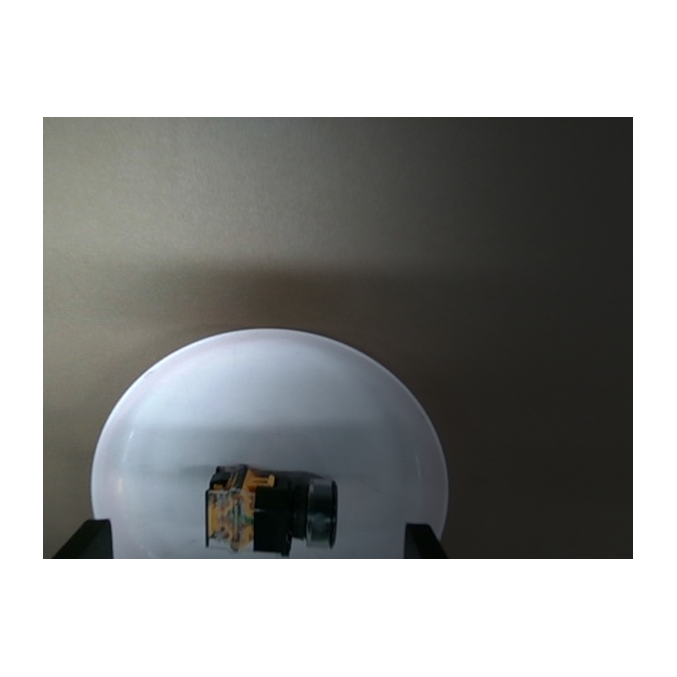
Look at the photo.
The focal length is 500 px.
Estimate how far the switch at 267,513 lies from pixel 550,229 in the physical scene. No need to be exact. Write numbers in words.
eight inches

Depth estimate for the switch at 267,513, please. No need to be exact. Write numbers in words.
ten inches

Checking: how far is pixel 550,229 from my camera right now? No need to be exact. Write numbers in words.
ten inches

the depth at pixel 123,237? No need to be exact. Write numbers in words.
nine inches

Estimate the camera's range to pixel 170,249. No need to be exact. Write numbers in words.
nine inches

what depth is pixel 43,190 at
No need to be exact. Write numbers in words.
nine inches

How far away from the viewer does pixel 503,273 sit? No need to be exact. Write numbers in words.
ten inches

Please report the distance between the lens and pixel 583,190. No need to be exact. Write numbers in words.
ten inches

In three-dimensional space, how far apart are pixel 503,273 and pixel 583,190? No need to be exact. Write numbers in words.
two inches

